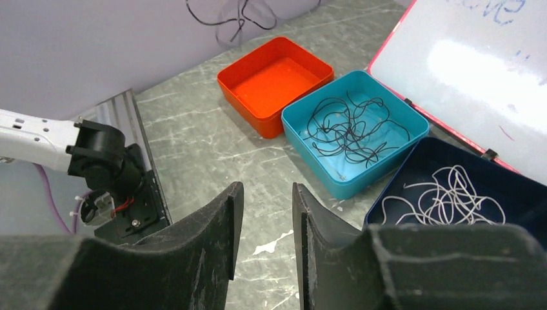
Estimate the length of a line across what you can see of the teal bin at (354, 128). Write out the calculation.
True size ~ 19.5 cm
Edge pixels: (323, 87), (390, 171)
Size in the image = sqrt((390 - 323)**2 + (171 - 87)**2) = 107 px
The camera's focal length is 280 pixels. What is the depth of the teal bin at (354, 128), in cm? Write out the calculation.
Distance from the camera = focal length * true size / size in the image = 280 * 19.5 / 107 = 51.0 cm
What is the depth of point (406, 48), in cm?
51.3
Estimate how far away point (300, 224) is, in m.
0.10
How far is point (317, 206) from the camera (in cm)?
10.4
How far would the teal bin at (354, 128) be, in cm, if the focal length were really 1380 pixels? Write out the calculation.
Distance from the camera = focal length * true size / size in the image = 1380 * 19.5 / 107 = 251.5 cm
